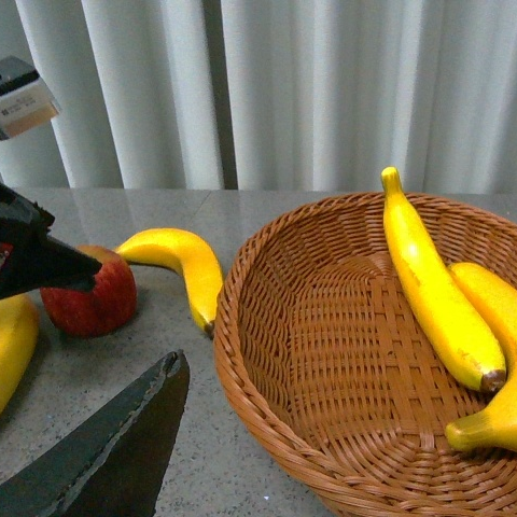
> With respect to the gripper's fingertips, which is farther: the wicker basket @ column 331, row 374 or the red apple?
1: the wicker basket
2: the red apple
2
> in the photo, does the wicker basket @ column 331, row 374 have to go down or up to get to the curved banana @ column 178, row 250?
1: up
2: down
1
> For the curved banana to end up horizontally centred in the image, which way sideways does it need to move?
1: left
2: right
2
